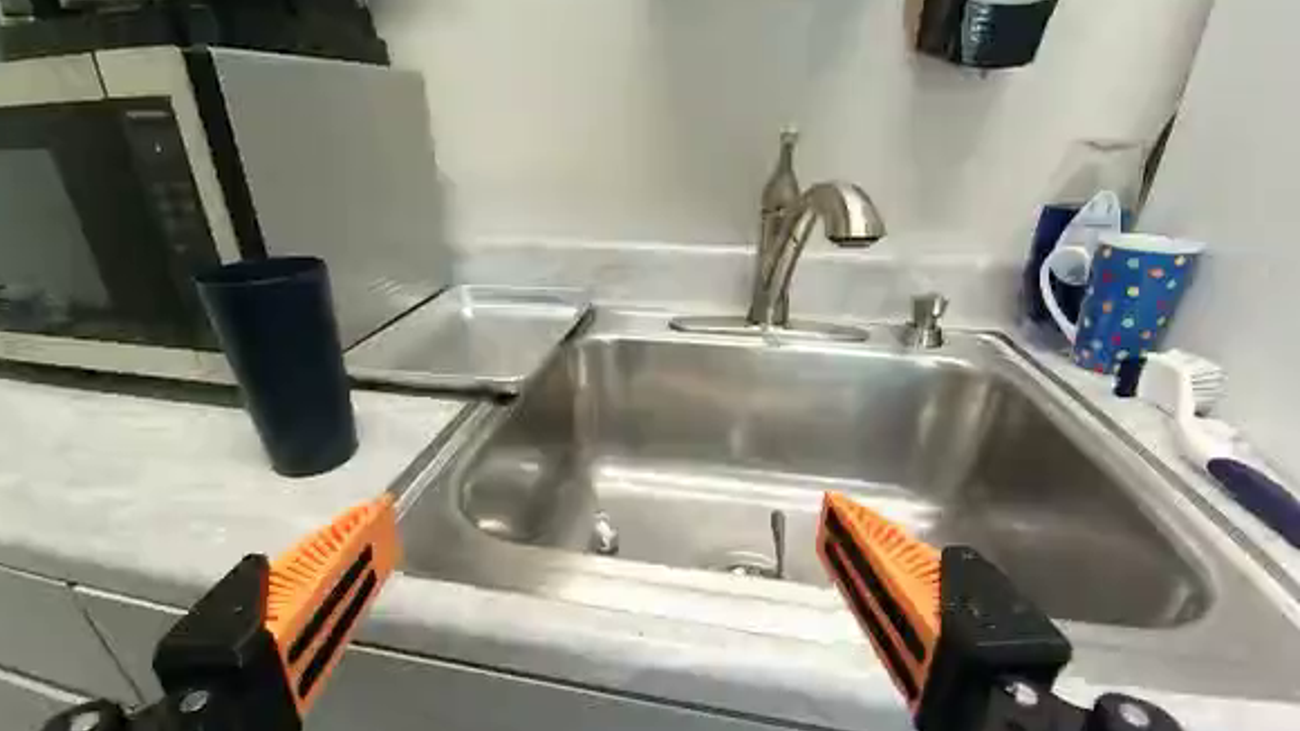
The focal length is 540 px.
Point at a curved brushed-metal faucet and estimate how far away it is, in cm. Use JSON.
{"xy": [848, 216], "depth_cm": 48.1}
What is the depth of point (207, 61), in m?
0.42
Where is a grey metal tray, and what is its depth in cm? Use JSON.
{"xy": [480, 339], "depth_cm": 72.5}
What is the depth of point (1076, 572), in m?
0.47
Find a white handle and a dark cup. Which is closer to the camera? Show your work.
White handle: pixel (1047, 294), depth ≈ 65.6 cm
Dark cup: pixel (272, 306), depth ≈ 38.4 cm
Comparison: 38.4 < 65.6
Answer: dark cup
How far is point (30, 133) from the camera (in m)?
0.46
